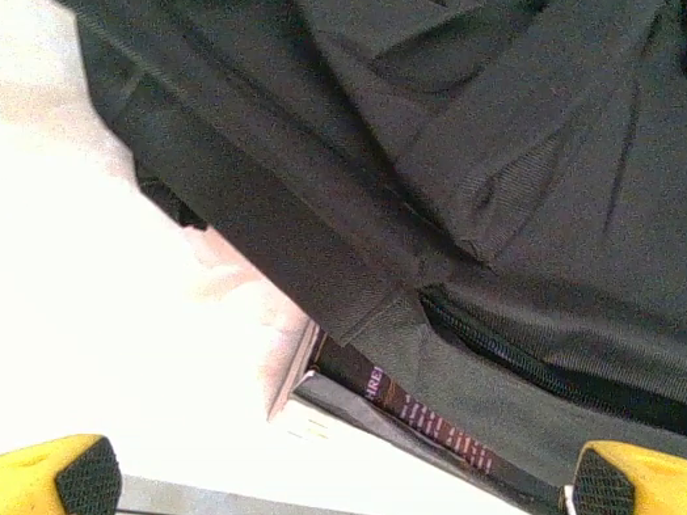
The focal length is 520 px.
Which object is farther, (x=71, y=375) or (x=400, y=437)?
(x=400, y=437)

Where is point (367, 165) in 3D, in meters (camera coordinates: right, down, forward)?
(0.010, -0.037, 0.209)

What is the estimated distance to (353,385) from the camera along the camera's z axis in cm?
29.5

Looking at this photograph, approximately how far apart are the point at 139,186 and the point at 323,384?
152 mm

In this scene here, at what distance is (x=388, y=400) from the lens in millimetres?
304

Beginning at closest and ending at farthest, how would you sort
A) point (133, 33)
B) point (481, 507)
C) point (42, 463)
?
point (42, 463) → point (133, 33) → point (481, 507)

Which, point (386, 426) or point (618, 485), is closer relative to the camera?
point (618, 485)

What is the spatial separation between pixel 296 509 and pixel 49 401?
0.479 ft

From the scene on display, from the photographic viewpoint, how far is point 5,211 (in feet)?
0.886

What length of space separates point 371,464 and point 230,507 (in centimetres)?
8.5

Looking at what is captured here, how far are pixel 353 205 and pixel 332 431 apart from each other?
14.7 centimetres

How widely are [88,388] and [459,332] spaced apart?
19.3 cm

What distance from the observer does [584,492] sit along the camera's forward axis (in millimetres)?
91

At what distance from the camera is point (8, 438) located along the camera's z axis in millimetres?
249

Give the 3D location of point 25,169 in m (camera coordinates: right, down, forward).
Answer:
(-0.172, -0.047, 0.278)

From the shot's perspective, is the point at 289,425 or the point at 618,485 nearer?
the point at 618,485

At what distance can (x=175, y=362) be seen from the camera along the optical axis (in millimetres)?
284

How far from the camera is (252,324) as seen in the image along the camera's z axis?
11.95 inches

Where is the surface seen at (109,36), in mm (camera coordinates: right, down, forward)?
(-93, -88, 205)

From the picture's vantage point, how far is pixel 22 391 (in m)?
0.255

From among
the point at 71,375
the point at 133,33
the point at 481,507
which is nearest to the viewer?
the point at 133,33

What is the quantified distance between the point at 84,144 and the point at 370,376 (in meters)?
0.211

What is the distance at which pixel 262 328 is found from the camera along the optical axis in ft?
1.001
